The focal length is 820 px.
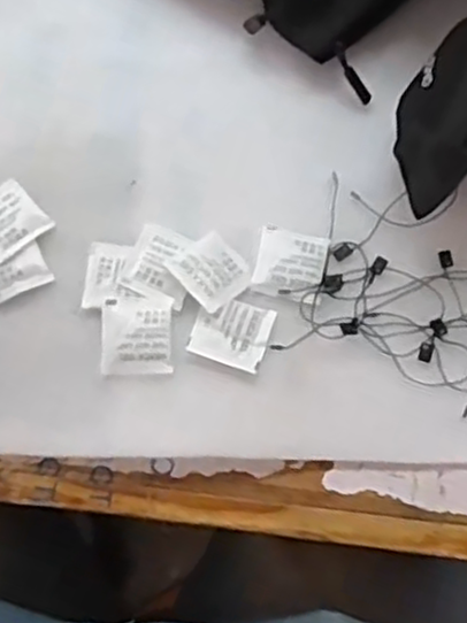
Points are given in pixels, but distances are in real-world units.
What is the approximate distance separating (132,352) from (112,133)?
5.56 inches

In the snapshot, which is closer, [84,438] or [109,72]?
[84,438]

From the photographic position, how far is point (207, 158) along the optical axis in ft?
1.617

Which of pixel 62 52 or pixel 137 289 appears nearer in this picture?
pixel 137 289

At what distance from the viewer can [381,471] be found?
0.451 metres

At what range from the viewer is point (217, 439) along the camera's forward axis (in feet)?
1.481

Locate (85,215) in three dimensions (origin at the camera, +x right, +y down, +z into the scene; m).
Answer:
(-0.088, -0.057, 0.484)

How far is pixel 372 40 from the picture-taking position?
0.497m

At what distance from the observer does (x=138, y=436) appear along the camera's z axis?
0.453m

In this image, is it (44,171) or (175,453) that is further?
(44,171)

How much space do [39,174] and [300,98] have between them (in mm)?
167

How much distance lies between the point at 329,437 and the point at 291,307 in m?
0.076

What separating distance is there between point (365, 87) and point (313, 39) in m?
0.043

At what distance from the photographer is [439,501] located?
1.465 feet

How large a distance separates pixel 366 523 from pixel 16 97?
1.103ft

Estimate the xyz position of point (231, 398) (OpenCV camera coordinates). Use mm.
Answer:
(-1, 48, 453)

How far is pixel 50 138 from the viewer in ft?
1.670

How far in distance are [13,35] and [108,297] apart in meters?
0.195

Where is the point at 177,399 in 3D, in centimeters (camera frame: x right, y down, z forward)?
(-3.1, 4.9, 45.3)

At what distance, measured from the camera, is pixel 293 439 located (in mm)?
453

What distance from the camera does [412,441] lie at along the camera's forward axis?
45.3 cm
